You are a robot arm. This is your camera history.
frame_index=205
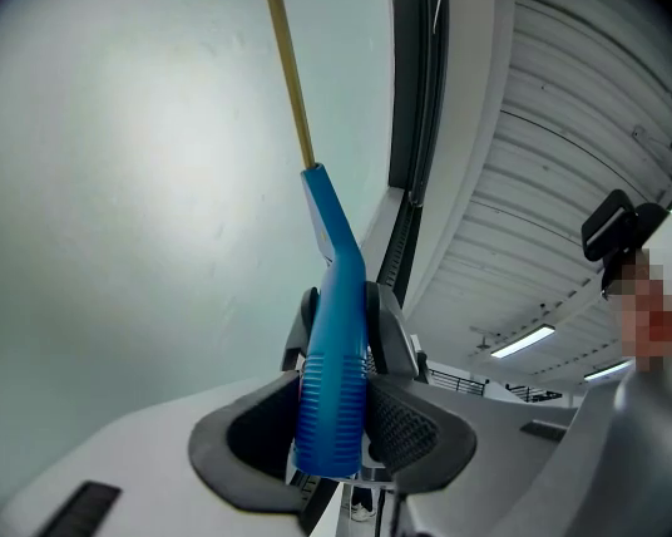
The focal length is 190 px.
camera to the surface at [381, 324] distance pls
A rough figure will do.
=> Roughly 96 mm
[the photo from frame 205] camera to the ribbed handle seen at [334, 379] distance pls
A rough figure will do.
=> Roughly 78 mm
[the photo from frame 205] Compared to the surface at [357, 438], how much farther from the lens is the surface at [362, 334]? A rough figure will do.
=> Roughly 29 mm
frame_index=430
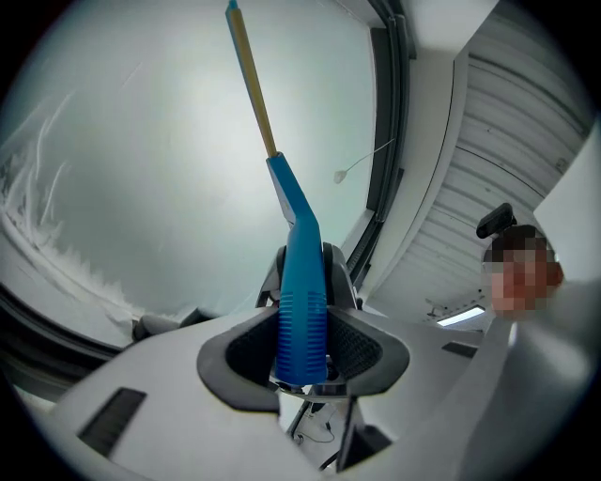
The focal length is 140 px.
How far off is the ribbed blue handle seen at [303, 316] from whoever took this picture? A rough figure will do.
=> Roughly 88 mm
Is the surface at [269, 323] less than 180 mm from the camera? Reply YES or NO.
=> YES
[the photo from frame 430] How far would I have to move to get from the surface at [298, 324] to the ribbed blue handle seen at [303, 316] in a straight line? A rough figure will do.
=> Roughly 7 mm
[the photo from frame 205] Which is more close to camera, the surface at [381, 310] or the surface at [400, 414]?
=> The surface at [400, 414]
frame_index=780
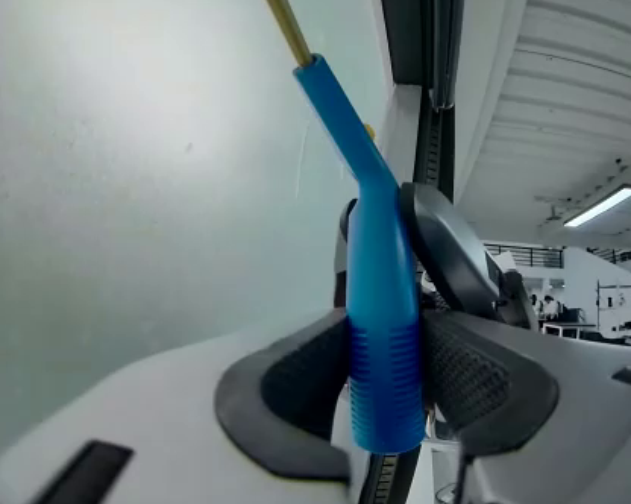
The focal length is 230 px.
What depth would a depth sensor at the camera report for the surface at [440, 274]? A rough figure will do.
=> Roughly 100 mm
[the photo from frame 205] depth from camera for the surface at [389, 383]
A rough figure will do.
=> Roughly 73 mm
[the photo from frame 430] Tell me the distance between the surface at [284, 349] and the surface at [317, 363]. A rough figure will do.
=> Roughly 24 mm
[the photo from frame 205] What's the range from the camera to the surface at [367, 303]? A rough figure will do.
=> Roughly 108 mm
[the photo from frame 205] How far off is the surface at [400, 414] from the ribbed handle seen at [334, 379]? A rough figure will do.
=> Roughly 33 mm
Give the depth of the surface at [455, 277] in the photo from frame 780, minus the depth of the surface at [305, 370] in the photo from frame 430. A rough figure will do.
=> 30 mm
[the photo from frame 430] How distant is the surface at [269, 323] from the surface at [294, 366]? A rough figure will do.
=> Roughly 33 mm
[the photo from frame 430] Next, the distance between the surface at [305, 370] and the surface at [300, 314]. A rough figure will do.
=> Roughly 37 mm
